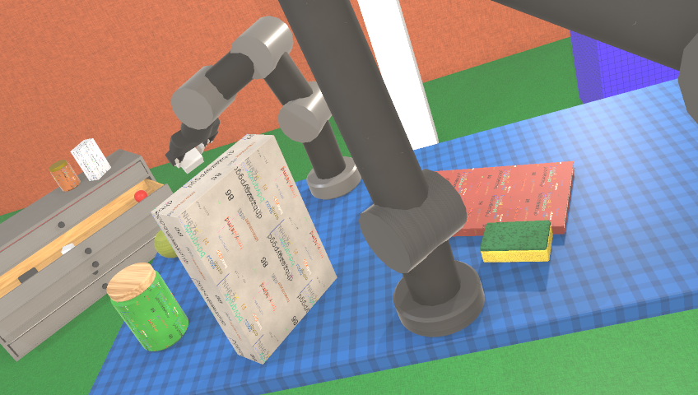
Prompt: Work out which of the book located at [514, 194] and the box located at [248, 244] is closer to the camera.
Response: The box.

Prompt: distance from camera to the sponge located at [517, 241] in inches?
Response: ~33.7 inches.

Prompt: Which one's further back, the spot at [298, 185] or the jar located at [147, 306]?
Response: The spot at [298, 185].

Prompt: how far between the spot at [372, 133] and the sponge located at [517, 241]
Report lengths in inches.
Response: ~11.9 inches.

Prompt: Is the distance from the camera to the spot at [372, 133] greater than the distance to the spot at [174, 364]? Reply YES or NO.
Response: NO.

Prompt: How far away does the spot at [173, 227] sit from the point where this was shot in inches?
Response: ~29.5 inches.

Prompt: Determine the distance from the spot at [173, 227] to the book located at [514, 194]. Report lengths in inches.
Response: ~20.8 inches.

